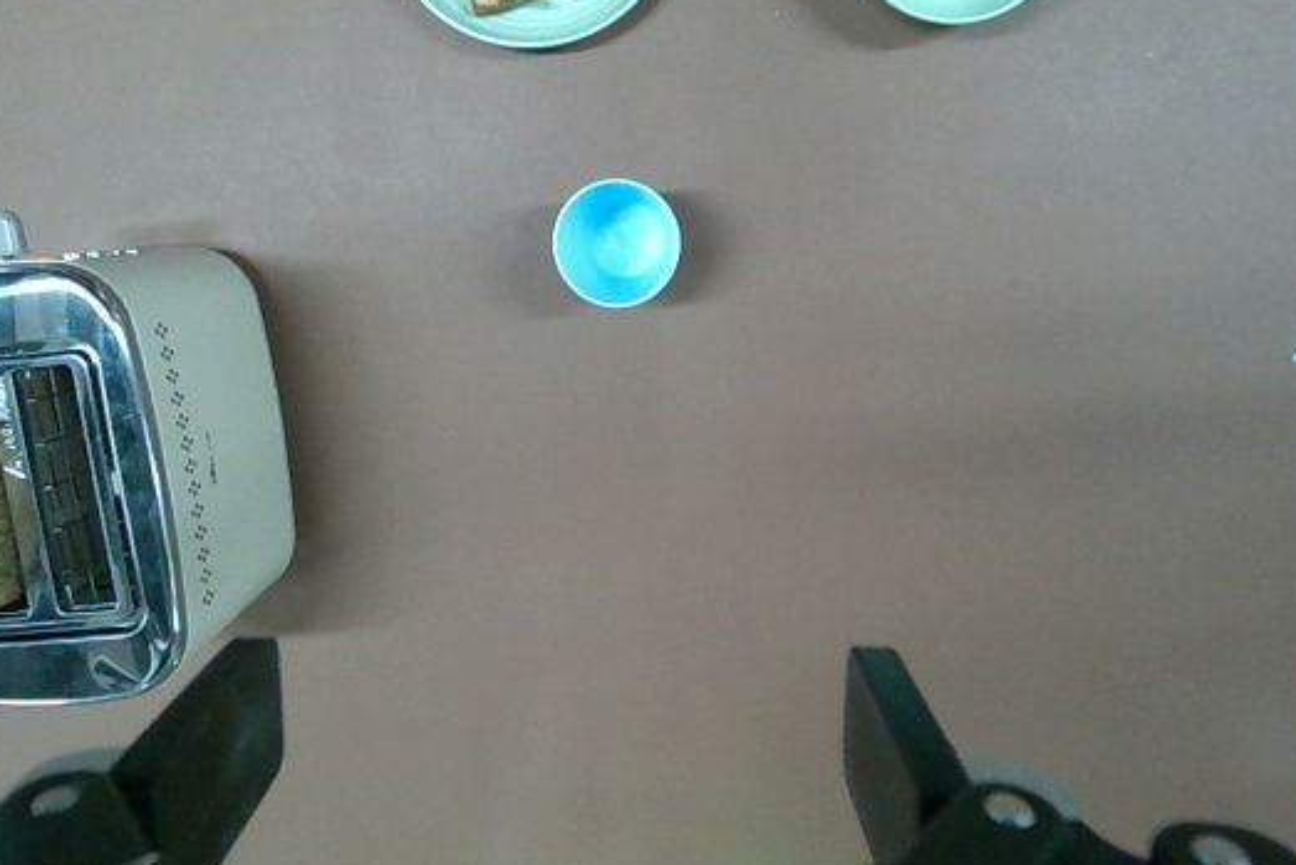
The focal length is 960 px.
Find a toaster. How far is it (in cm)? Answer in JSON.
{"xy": [117, 373], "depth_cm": 51.3}
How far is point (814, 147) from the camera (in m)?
0.65
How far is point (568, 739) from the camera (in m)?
0.71
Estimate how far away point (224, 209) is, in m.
0.68
